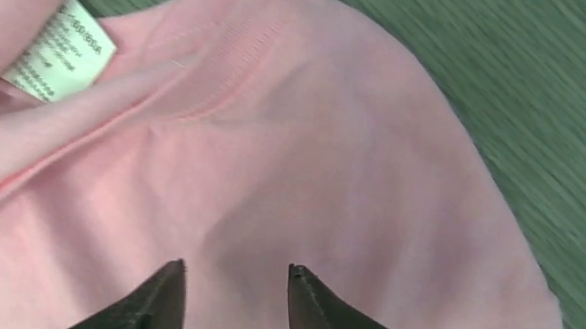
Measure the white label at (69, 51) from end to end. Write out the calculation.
Real span ≈ 3.6 cm
Edges: (33, 95), (95, 22)
Apparent span = √((95 − 33)² + (95 − 22)²) = 96 px
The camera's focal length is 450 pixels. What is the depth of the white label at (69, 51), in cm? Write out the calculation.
Depth = focal length × real span / apparent span = 450 × 3.6 / 96 = 16.9 cm
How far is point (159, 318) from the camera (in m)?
0.10
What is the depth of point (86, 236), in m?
0.18
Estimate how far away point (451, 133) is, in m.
0.14
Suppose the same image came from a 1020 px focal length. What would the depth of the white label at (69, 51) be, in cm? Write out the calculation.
Depth = focal length × real span / apparent span = 1020 × 3.6 / 96 = 38.2 cm
